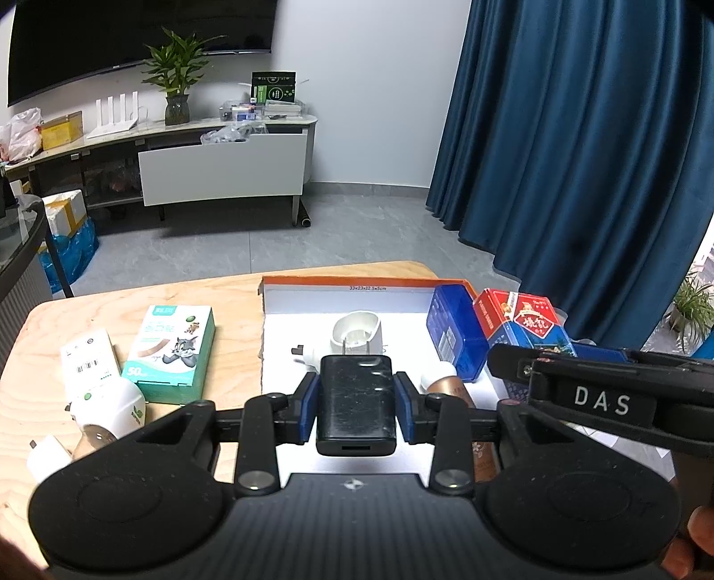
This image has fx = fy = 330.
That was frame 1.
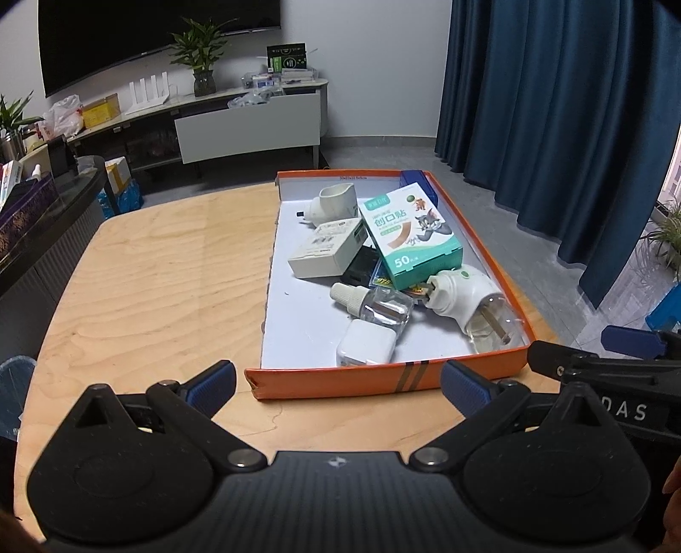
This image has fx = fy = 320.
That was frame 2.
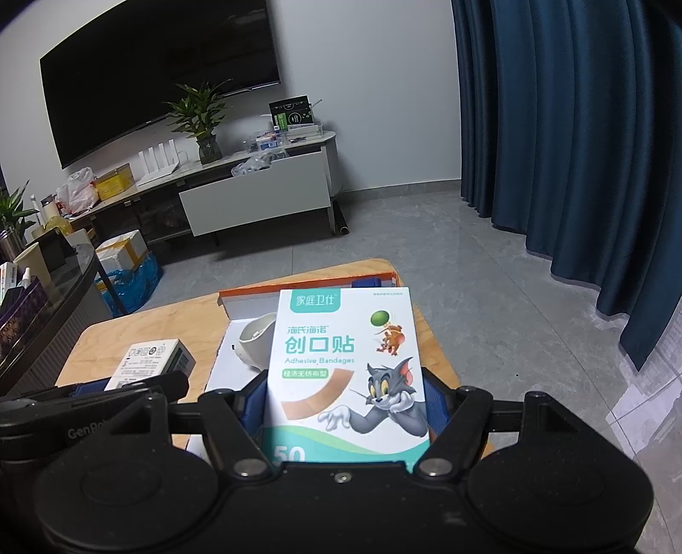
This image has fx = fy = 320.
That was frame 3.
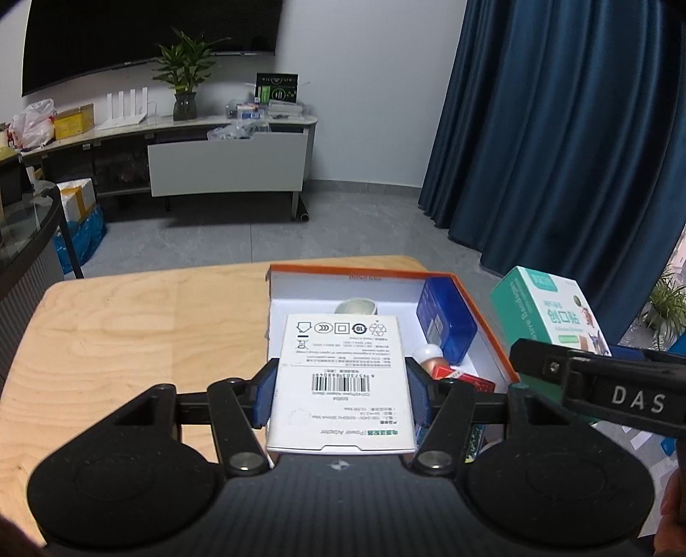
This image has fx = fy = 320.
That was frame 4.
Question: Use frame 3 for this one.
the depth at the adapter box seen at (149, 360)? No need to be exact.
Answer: About 0.18 meters.

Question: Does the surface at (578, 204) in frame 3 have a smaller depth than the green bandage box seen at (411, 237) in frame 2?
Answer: No.

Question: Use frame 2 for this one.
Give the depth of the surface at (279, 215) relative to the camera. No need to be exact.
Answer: About 0.43 meters.

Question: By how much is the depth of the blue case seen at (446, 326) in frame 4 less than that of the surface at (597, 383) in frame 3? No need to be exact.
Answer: 0.31 meters.

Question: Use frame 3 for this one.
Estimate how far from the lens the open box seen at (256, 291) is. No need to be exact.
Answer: About 0.38 meters.

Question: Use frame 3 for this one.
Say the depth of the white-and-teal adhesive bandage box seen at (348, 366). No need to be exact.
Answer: About 0.12 meters.

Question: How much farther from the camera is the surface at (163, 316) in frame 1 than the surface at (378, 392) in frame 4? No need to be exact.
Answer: 0.15 meters.

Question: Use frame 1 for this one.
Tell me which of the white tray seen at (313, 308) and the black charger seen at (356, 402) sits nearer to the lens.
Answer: The black charger.

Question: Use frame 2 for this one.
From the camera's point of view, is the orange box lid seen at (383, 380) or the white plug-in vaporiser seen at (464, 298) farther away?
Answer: The white plug-in vaporiser.

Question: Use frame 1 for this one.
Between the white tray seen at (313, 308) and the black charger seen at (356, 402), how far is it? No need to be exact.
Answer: About 0.22 meters.

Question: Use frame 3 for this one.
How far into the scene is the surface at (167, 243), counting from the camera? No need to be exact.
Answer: About 1.57 meters.

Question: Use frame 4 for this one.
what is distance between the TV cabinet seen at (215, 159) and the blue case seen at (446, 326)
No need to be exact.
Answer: About 1.04 meters.

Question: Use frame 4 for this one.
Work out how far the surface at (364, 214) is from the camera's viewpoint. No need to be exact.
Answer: About 1.53 meters.

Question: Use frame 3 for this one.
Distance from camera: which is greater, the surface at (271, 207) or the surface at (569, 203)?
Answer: The surface at (271, 207).

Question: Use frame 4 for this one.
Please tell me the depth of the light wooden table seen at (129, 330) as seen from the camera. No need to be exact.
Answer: About 0.29 meters.

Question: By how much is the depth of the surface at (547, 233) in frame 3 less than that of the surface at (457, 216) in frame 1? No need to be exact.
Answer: 0.48 meters.

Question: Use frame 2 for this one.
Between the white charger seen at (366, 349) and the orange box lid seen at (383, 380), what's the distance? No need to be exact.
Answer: About 0.03 meters.

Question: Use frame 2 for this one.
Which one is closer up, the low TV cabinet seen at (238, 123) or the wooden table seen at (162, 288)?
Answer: The wooden table.

